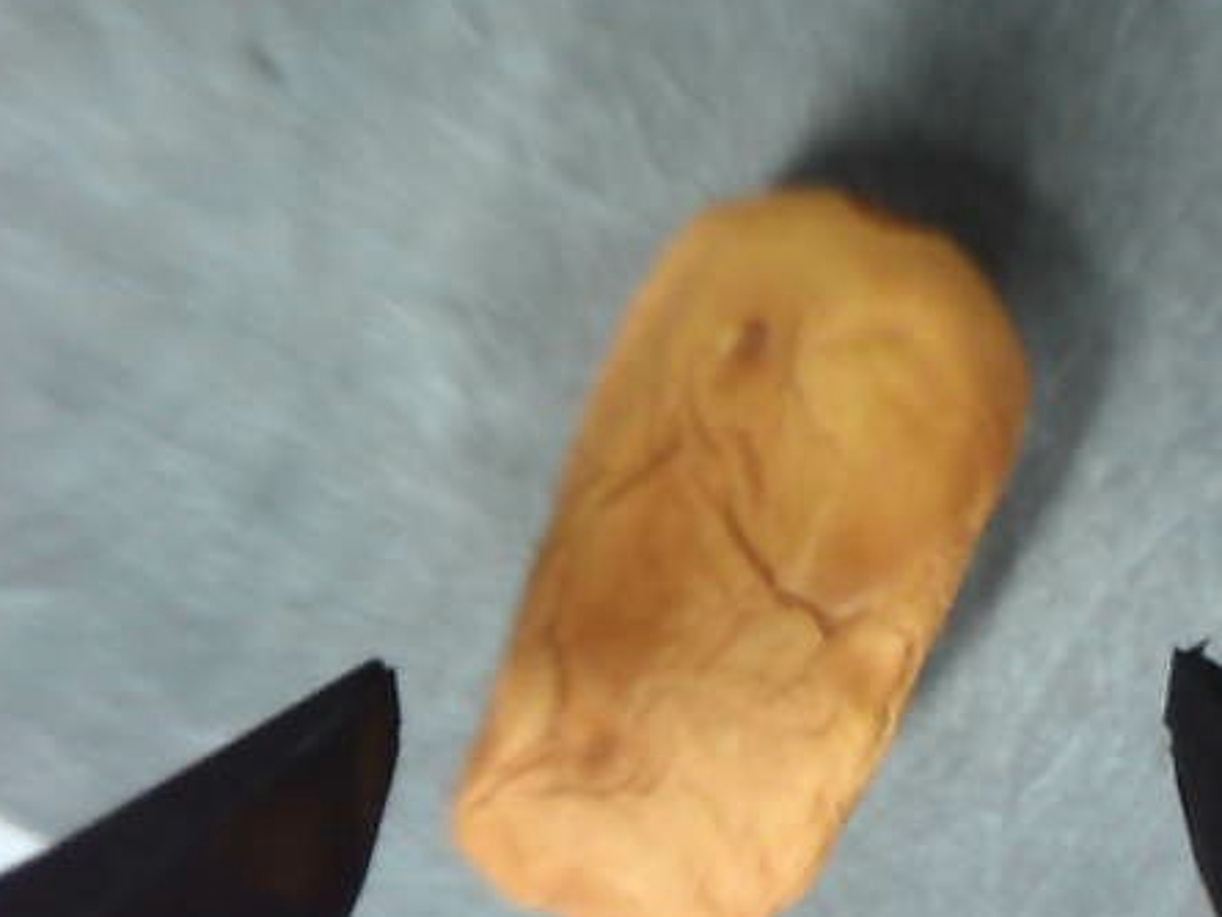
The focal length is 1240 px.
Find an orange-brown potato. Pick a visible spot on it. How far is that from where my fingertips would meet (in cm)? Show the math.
Where the fingertips would meet: pixel (792, 699), depth ~ 12.3 cm
Orange-brown potato: pixel (794, 458), depth ~ 12.4 cm
Forward = object depth - fingertip depth = 12.4 - 12.3 = 0.1 cm
Right of the fingertips ~ 0.0 cm
Down from the fingertips ~ -2.4 cm
Distance = sqrt(forward**2 + right**2 + down**2) = sqrt(0.1**2 + 0.0**2 + (-2.4)**2) = 2.4 cm
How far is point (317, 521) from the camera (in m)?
0.189
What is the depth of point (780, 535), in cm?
12.4
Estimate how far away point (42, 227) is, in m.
0.186
